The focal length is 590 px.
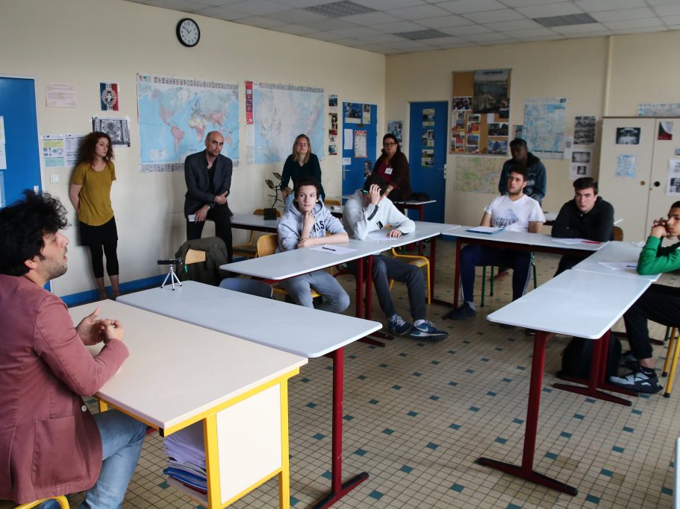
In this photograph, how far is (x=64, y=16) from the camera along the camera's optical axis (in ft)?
16.3

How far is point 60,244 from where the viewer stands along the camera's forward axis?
1.72m

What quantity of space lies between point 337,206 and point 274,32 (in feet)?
7.69

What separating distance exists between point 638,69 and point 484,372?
504 centimetres

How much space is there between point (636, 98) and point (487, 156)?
76.4 inches

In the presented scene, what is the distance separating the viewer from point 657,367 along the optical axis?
3948 mm

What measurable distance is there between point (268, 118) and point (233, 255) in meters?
2.00

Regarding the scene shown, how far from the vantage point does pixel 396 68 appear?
886 centimetres

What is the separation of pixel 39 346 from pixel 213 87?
518cm

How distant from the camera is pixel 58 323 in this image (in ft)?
5.28

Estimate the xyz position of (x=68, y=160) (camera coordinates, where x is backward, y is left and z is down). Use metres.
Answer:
(-5.10, 2.38, -0.82)

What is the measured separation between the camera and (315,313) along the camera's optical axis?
103 inches

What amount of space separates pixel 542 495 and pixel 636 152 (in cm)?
549

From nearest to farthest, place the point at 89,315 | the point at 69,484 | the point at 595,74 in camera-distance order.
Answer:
1. the point at 69,484
2. the point at 89,315
3. the point at 595,74

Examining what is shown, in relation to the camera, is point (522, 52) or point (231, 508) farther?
point (522, 52)

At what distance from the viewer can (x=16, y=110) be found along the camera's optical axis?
4.72 metres

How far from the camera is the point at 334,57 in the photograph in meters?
7.95

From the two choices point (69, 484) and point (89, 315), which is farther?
point (89, 315)

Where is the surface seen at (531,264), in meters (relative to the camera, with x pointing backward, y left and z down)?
(-4.96, -1.61, 0.09)

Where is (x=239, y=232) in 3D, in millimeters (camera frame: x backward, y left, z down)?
(-7084, 1223, -262)

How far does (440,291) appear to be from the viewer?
5.83m

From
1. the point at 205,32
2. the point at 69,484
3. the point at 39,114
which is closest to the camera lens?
the point at 69,484

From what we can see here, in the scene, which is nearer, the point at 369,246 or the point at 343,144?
the point at 369,246
